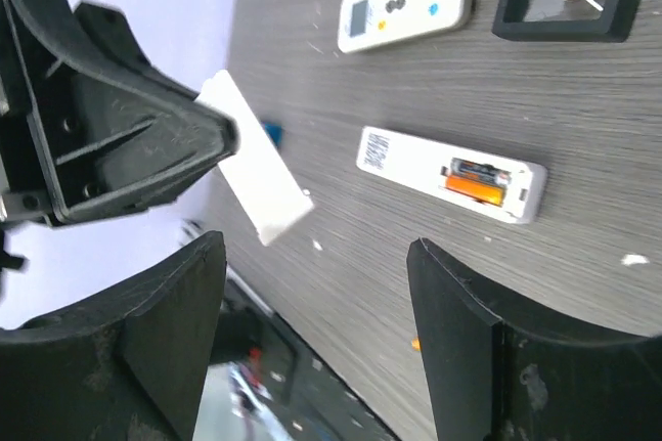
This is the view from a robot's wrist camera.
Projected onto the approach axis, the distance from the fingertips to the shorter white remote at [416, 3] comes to 9 inches.
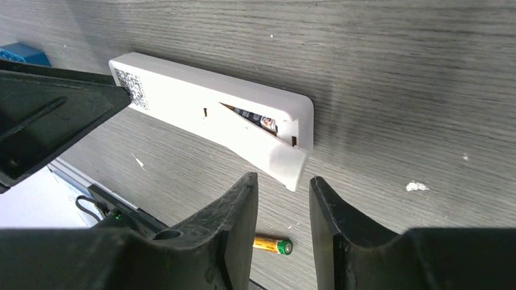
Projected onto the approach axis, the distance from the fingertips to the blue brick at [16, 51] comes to 8 inches.
